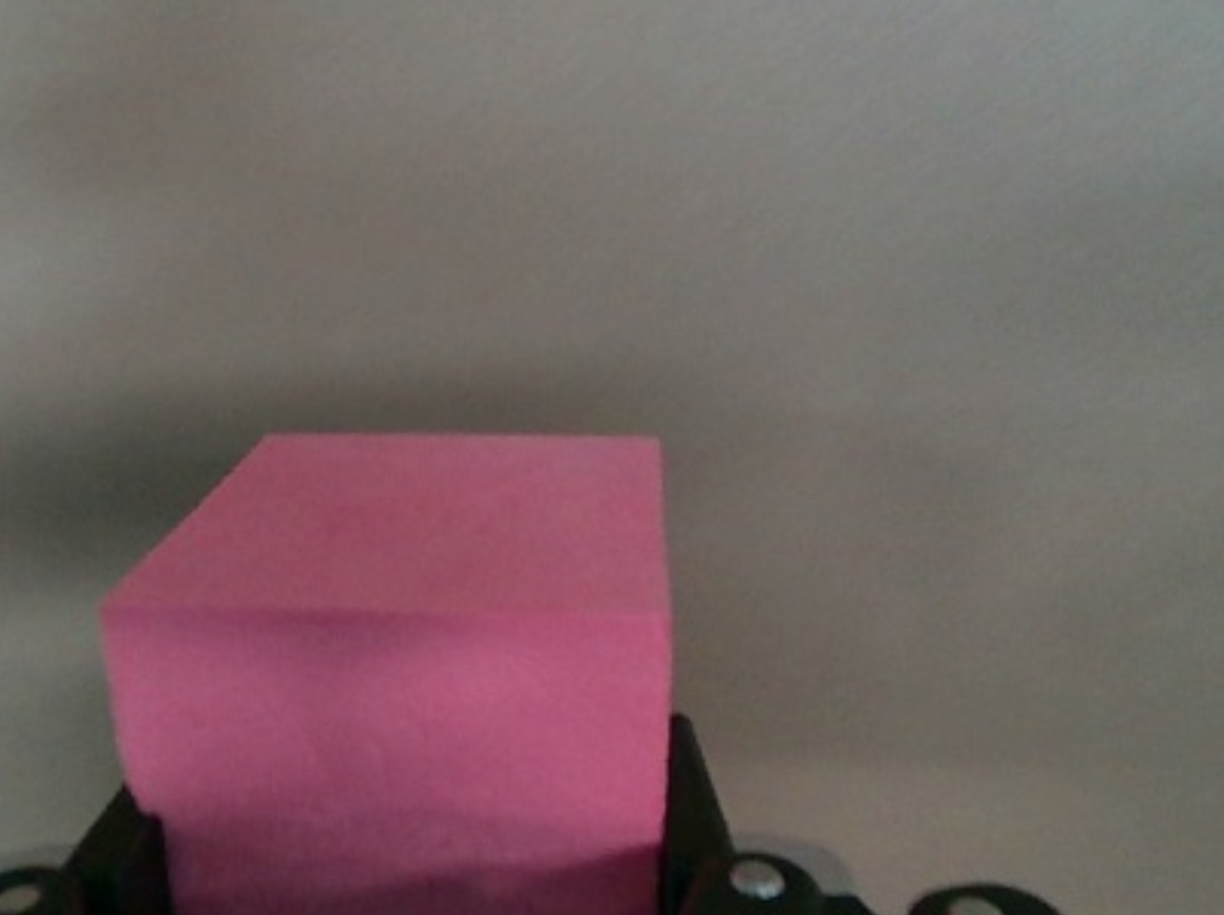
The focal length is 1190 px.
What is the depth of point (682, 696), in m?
0.233
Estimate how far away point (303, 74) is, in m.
0.226
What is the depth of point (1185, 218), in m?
0.201
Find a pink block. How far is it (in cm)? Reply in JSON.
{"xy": [386, 660], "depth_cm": 11.6}
